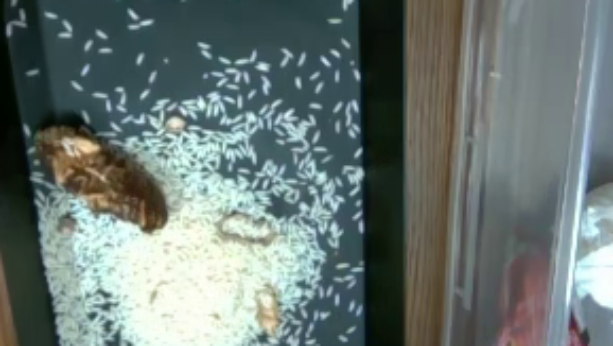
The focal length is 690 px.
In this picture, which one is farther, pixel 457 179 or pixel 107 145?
pixel 457 179

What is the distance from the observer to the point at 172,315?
36.3 cm

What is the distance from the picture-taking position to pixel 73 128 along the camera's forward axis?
1.047ft

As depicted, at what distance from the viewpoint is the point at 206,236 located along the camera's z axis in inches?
13.84

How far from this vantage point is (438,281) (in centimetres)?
38.7

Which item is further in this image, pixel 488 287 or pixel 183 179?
pixel 488 287

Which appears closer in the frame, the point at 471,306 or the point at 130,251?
the point at 130,251

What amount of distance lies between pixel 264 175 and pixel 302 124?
0.105ft

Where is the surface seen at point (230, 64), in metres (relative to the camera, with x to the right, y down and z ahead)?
(-0.037, -0.052, 0.328)

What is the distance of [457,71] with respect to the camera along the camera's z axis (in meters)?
0.352

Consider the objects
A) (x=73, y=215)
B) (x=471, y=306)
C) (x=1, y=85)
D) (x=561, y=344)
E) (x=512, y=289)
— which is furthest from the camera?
(x=471, y=306)

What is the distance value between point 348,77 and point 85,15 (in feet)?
0.422

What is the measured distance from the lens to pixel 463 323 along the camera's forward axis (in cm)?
39.4

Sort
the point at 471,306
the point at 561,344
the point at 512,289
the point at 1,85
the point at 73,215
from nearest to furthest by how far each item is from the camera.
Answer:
1. the point at 561,344
2. the point at 1,85
3. the point at 73,215
4. the point at 512,289
5. the point at 471,306

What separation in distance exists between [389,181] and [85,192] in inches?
6.02

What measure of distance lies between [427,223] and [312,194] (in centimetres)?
6.5

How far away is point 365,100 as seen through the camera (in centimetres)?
34.7

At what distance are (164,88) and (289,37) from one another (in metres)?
0.064

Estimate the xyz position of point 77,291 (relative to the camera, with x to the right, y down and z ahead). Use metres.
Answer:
(-0.121, 0.063, 0.352)

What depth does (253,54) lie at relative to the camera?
12.94 inches

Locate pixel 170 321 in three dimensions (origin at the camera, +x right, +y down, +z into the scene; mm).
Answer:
(-73, 80, 365)

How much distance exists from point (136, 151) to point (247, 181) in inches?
2.25

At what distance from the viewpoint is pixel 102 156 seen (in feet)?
1.054
